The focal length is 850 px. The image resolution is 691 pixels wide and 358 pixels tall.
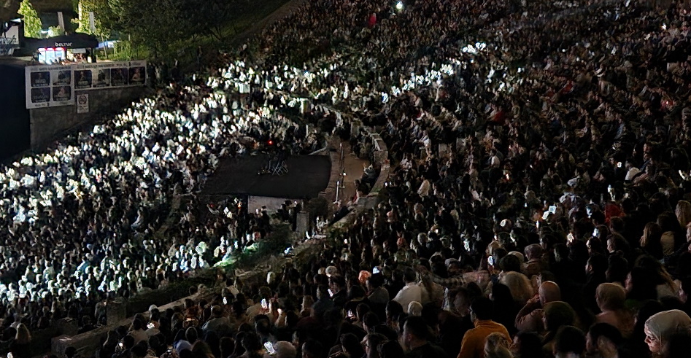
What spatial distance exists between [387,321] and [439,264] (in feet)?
8.71

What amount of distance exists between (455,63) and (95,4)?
29486mm

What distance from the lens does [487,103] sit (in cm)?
1850

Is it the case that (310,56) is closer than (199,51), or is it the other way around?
(310,56)

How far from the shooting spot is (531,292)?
6.33 metres

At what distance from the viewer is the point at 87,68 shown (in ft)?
124

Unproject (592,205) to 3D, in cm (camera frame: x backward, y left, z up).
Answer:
(-957, -270, -30)

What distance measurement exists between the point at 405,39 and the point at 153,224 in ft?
44.0

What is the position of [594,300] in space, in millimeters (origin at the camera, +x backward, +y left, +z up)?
(-6010, -1719, -844)

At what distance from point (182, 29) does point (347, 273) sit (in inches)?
1358

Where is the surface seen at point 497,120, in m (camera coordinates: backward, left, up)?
(-16.47, -2.87, 1.10)

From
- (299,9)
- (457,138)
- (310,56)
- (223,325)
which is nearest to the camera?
(223,325)

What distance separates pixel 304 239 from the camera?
15551 millimetres

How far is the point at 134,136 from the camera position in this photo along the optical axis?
25871 mm

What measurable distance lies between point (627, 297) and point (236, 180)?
48.8 feet

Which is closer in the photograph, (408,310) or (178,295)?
(408,310)

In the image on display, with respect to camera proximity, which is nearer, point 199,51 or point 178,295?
point 178,295

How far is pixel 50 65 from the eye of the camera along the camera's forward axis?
119 feet

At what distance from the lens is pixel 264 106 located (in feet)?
86.2

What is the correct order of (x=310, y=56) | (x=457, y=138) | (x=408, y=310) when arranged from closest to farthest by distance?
(x=408, y=310) → (x=457, y=138) → (x=310, y=56)

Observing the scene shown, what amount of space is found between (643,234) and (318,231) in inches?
339

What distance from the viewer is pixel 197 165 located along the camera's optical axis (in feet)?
69.1

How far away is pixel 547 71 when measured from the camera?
20.3 meters
